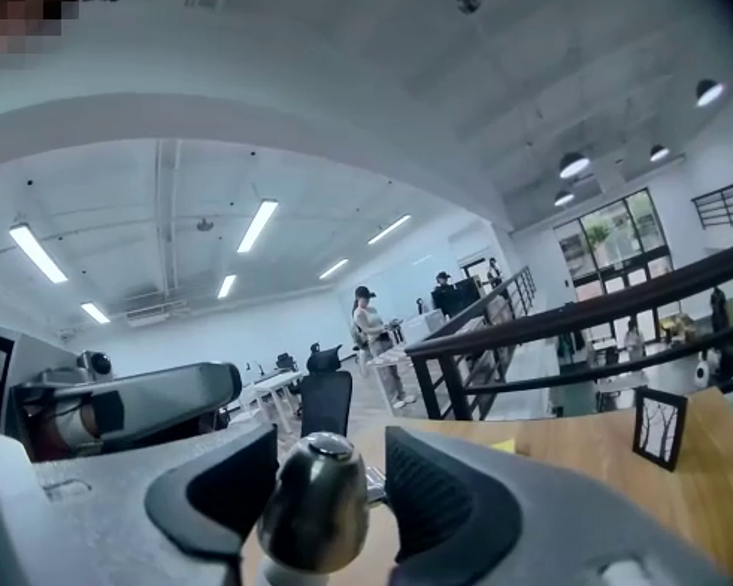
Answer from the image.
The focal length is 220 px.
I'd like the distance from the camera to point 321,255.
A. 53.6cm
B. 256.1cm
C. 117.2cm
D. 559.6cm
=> D. 559.6cm
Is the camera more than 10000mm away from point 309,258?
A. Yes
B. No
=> B. No
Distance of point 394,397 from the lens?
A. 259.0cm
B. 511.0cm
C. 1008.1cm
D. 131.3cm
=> A. 259.0cm
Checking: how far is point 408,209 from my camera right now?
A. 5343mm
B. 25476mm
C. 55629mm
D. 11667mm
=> A. 5343mm
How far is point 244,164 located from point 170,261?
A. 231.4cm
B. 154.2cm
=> A. 231.4cm
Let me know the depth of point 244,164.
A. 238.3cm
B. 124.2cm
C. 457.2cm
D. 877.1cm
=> A. 238.3cm
